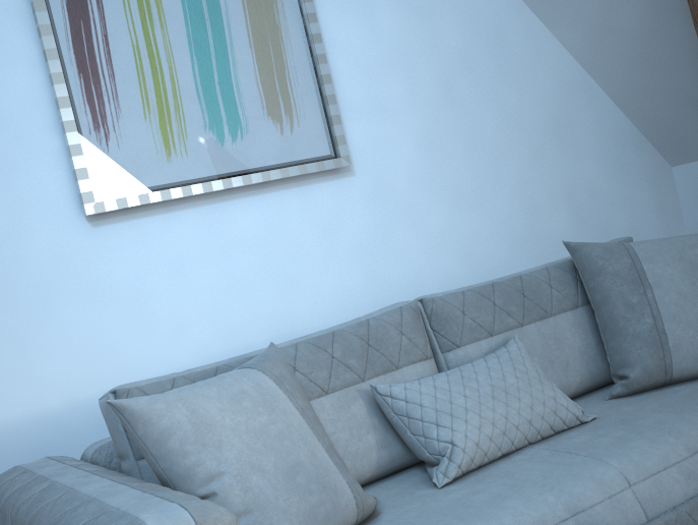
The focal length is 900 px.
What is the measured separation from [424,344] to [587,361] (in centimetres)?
57

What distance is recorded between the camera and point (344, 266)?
3.17 meters

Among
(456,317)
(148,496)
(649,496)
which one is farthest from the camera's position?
(456,317)

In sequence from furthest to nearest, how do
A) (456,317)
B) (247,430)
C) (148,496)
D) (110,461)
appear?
1. (456,317)
2. (110,461)
3. (247,430)
4. (148,496)

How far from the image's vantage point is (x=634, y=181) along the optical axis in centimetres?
401

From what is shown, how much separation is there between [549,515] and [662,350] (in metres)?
0.87

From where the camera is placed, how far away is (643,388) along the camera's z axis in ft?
8.60

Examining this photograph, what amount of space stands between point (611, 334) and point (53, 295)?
1.65m

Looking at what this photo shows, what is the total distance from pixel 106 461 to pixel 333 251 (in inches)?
47.4

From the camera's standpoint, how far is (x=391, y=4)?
3.40 meters

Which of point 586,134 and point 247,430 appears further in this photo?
point 586,134

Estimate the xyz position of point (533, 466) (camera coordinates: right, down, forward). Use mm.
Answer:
(446, 492, 2171)

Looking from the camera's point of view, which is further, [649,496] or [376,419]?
[376,419]

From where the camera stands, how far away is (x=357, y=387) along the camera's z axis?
2356mm

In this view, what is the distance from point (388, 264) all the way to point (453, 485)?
1238 mm

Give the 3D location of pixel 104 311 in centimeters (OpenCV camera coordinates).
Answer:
(-74, 15, 270)

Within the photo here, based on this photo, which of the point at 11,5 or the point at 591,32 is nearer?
the point at 11,5

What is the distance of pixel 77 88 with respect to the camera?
2.70 meters

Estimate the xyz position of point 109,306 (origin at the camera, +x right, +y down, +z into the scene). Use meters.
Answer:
(-0.73, 0.13, 2.71)

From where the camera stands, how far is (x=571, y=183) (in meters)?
3.80

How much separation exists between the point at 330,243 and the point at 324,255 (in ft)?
0.17

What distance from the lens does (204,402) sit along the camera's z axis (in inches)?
74.4

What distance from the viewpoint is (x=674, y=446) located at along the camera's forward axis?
86.1 inches
